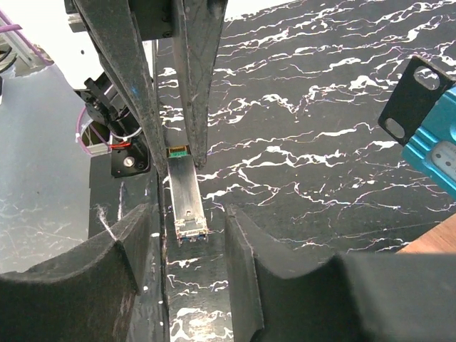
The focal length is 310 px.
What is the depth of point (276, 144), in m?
0.49
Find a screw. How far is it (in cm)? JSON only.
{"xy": [129, 160], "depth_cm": 53.7}
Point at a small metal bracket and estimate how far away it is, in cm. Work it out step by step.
Pixel: (412, 100)
Edges: (394, 90), (428, 111)
Size in pixels = √((428 − 394)² + (111 − 90)²) = 40 px
True size ≈ 1.8 cm
Depth = focal length × true size ÷ size in pixels = 310 × 1.8 ÷ 40 = 13.9 cm
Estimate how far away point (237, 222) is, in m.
0.11
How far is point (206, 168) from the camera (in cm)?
50.2
